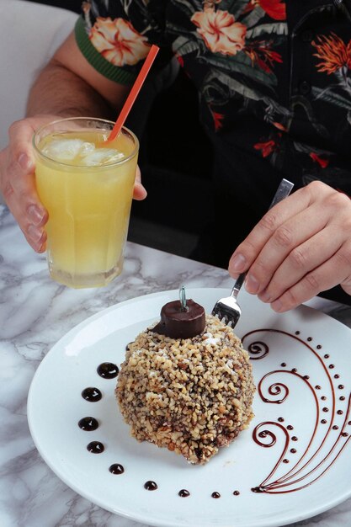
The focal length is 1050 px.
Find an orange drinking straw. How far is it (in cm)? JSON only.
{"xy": [134, 92], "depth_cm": 83.7}
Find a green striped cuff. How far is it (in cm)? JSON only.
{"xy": [100, 59], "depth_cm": 113.2}
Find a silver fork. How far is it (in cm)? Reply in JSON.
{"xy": [231, 302], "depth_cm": 87.4}
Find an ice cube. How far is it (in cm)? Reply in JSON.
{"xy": [101, 157], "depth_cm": 85.1}
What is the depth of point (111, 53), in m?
1.124
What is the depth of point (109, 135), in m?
0.872
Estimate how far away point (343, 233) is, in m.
0.835
